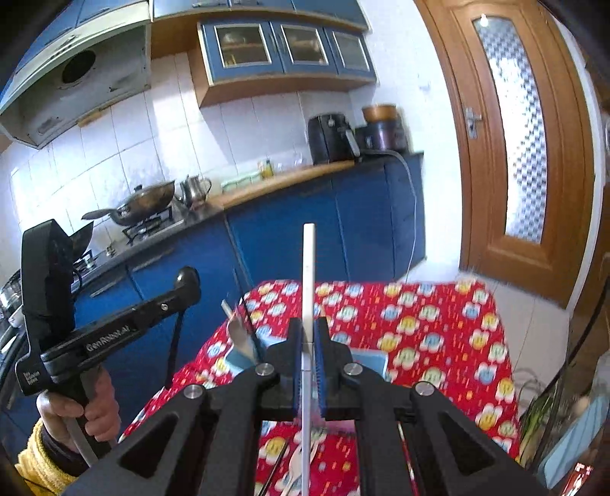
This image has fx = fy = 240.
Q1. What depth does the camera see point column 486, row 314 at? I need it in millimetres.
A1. Approximately 332 millimetres.

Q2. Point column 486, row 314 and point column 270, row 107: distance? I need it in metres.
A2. Approximately 1.430 metres.

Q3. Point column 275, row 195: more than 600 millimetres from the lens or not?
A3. Yes.

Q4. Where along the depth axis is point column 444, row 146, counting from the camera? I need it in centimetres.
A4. Approximately 108.2 centimetres.

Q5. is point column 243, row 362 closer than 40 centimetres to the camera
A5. Yes.

